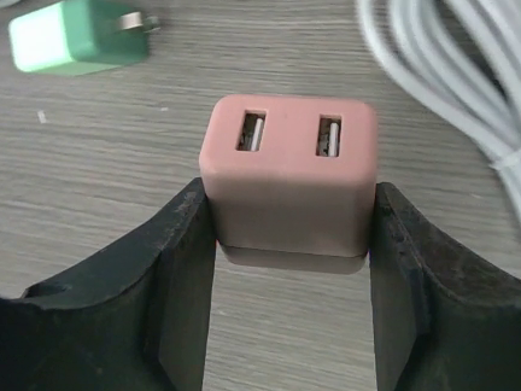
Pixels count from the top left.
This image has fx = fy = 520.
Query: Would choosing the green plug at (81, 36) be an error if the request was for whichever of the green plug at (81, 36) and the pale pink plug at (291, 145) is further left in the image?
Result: no
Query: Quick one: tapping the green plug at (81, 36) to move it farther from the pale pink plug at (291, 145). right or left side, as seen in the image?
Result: right
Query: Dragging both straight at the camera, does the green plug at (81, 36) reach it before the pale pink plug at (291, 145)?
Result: no
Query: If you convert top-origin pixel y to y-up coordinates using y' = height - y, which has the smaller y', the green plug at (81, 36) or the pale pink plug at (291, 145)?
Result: the pale pink plug
